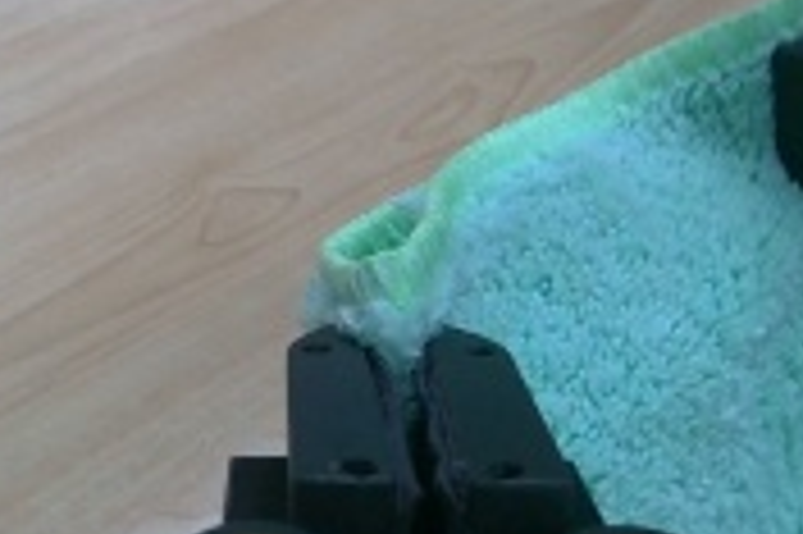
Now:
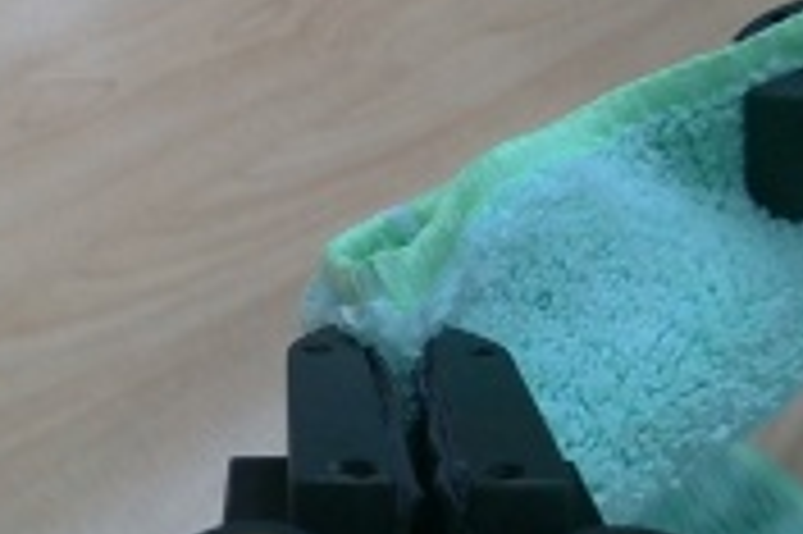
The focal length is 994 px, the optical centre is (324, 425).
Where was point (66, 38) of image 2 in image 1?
[244, 136]
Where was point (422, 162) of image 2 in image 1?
hidden
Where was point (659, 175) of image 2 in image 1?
moved
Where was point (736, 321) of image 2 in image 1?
moved
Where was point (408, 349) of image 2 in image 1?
moved
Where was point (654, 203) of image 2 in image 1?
moved
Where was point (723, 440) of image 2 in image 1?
moved
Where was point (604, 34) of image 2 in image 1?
out of view
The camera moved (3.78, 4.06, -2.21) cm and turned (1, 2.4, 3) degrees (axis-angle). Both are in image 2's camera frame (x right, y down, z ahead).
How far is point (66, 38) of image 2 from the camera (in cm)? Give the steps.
In image 1: (244, 136)
Lens distortion: small
Without the rotation = (244, 136) rotated by (-1, -2.4, -3) degrees = (188, 159)
Shift in x = 188 - 66 = 122 px
Pixels from centre = 188 - 324 = -136 px
Depth = (focal length * move right - pixels from centre * move ahead) / shift = (994 * 3.78 - (-136) * (-2.21)) / 122 = (3757.32 - 300.56) / 122 = 3456.76 / 122 = 28.3 cm
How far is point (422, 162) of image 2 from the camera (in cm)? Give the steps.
In image 1: hidden, so can't triangulate
Estimated depth ≈ 27.1 cm
